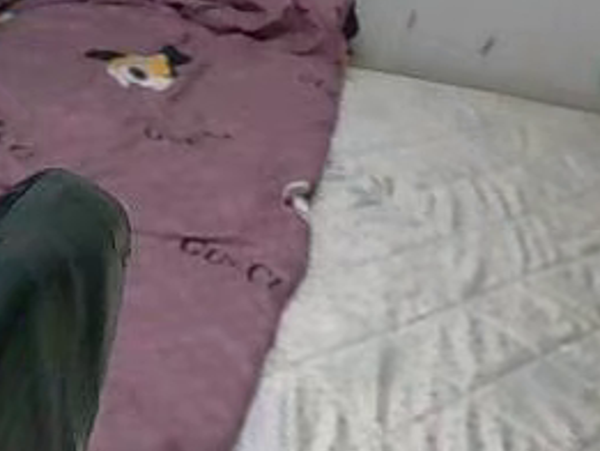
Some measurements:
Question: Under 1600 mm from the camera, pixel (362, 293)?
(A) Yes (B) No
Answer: A

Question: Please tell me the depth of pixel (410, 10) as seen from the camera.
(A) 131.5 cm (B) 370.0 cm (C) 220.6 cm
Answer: A

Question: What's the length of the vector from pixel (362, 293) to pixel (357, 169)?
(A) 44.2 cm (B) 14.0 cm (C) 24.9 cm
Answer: C

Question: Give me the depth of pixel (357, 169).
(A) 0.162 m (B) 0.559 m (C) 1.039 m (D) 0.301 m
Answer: C

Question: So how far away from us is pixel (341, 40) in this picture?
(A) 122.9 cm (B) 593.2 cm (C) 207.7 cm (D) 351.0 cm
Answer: A

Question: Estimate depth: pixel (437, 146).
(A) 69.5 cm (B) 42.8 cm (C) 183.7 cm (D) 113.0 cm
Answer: D

